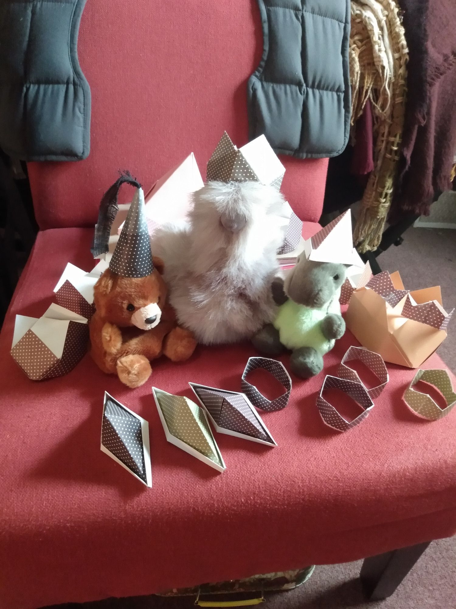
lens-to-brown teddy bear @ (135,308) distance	0.670 m.
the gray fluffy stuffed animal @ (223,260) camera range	0.668 m.
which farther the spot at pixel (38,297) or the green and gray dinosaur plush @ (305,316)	The spot at pixel (38,297).
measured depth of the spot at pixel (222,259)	0.668 m.
